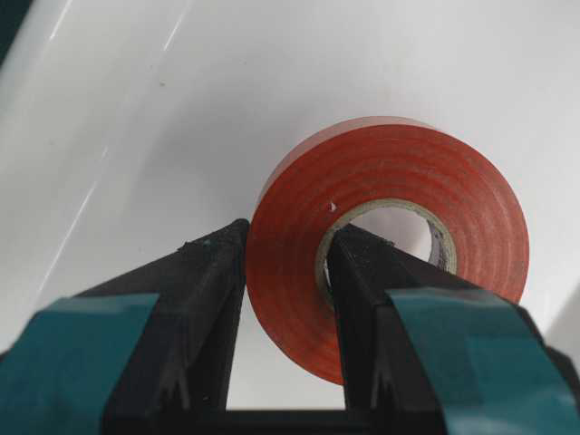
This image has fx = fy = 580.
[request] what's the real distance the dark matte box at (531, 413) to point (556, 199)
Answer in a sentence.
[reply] I don't see the dark matte box anywhere in the frame.
